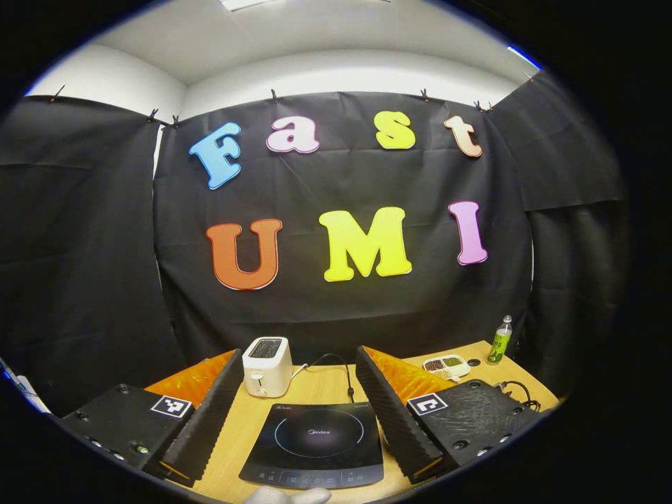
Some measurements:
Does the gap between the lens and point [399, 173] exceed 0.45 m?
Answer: yes
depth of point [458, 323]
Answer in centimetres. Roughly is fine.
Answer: 81 cm
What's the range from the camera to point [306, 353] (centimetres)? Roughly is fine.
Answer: 78 cm
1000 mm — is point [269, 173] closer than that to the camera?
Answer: yes
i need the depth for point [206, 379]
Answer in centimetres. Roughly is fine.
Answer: 9 cm
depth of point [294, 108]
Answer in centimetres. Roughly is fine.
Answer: 79 cm
